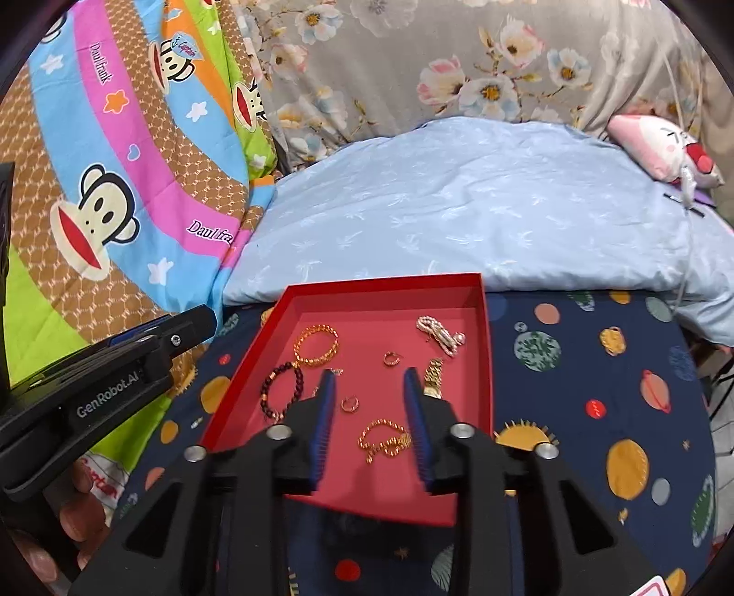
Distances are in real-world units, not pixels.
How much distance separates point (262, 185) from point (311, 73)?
501 millimetres

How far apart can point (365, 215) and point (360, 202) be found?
0.199ft

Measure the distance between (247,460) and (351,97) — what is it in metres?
1.099

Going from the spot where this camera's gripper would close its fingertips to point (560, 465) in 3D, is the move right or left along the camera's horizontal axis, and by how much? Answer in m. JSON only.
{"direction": "right", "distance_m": 0.051}

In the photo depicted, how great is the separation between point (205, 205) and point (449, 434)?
0.657 m

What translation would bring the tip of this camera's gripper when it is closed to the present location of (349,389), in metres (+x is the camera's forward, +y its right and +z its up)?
(0.151, -0.021, -0.045)

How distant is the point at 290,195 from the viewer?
0.712 m

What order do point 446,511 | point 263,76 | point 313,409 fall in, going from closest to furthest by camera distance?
point 313,409, point 446,511, point 263,76

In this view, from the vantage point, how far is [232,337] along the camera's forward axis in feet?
1.302

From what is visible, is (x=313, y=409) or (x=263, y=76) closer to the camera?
(x=313, y=409)

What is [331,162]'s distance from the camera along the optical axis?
84.3 cm

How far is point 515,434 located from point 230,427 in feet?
0.882

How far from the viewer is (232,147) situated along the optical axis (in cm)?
60.7

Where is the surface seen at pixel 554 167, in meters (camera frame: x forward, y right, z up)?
(0.525, 0.457, 0.347)

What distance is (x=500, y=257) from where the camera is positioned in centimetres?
32.0

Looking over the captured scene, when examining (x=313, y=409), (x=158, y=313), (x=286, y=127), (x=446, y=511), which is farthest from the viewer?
(x=286, y=127)

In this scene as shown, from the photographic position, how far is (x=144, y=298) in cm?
37.6

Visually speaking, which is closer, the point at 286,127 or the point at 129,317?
the point at 129,317

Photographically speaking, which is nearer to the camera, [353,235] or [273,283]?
[273,283]

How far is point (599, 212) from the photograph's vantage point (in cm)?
34.8

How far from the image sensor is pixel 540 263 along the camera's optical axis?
293 millimetres

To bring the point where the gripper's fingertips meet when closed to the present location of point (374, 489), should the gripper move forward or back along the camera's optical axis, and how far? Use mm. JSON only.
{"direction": "forward", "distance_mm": 68}

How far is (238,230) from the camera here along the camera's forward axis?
0.543m

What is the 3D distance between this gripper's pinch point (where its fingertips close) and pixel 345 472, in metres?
0.137

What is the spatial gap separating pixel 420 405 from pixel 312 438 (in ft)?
0.127

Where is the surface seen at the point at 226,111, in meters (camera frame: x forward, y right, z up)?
(0.602, -0.415, 0.574)

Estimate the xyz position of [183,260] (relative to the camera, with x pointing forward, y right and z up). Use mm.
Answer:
(452, -351, 92)
